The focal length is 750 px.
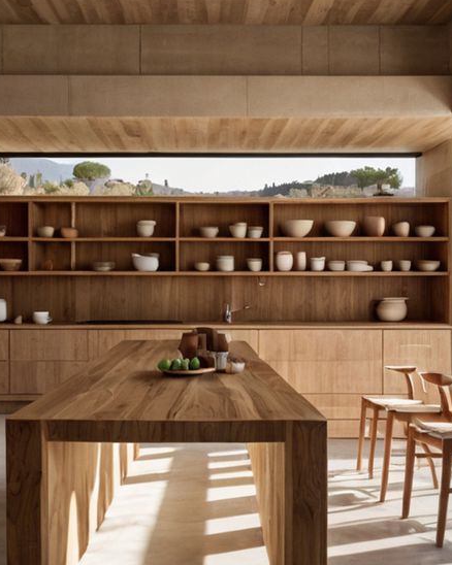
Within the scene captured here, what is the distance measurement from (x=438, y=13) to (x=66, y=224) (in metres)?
4.03

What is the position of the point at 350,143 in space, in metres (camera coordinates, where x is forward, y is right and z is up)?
(7.46, 1.21, 1.36)

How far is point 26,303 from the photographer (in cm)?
772

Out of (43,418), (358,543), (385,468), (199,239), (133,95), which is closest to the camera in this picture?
(43,418)

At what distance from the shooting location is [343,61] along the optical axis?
20.6ft

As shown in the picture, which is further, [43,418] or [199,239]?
[199,239]

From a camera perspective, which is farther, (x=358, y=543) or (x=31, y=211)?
(x=31, y=211)

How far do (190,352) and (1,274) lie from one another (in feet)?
13.2

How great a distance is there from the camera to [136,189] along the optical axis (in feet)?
26.2

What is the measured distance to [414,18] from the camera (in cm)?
611

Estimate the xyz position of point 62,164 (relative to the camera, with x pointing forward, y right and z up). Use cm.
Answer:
(796, -175, 127)

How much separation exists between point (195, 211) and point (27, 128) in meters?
2.04

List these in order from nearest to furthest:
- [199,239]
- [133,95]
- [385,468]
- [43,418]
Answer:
1. [43,418]
2. [385,468]
3. [133,95]
4. [199,239]

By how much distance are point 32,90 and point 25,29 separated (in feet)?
1.70

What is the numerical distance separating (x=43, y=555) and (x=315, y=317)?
548cm

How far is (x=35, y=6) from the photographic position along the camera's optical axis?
5.71m

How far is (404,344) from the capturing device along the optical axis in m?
6.94

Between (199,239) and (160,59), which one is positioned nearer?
(160,59)

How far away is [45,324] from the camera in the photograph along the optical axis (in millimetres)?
7195

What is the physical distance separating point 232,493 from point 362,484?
35.1 inches

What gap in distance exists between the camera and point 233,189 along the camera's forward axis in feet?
26.3

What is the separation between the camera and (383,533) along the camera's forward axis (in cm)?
363

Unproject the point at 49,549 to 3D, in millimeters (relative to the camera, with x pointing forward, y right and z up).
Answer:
(2559, -620, -935)
